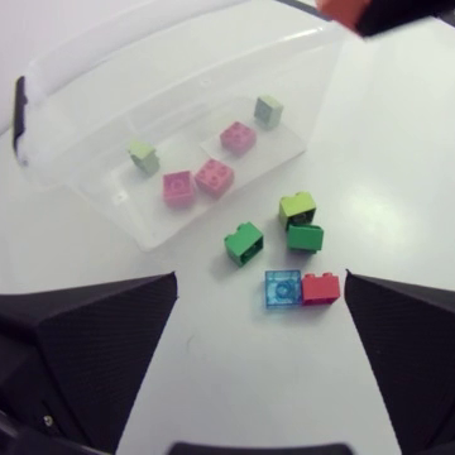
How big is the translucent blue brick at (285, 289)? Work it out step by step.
Actual span ≈ 3.0 cm
Opposite edges: (266, 289), (300, 289)
Apparent span = 300 − 266 = 34 px
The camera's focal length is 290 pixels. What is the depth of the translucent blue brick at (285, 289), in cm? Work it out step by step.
Distance = focal length × actual span ÷ apparent span = 290 × 3.0 ÷ 34 = 25.6 cm
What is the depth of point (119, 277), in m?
0.268
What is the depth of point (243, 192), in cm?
31.8
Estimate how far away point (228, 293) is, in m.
0.261
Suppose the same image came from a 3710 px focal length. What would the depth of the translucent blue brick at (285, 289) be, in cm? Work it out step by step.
Distance = focal length × actual span ÷ apparent span = 3710 × 3.0 ÷ 34 = 327.4 cm
